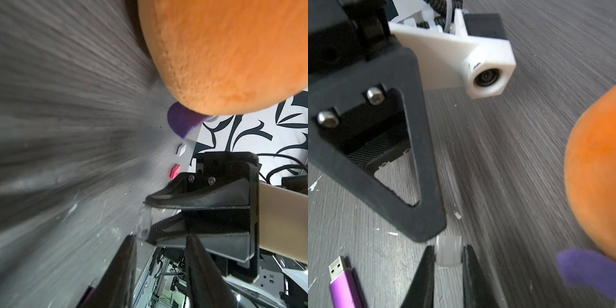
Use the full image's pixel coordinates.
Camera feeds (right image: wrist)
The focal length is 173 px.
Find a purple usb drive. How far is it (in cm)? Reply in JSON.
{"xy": [343, 285], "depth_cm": 13.0}
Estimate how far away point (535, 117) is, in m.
0.159
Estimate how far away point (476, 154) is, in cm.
15.8
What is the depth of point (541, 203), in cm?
12.3
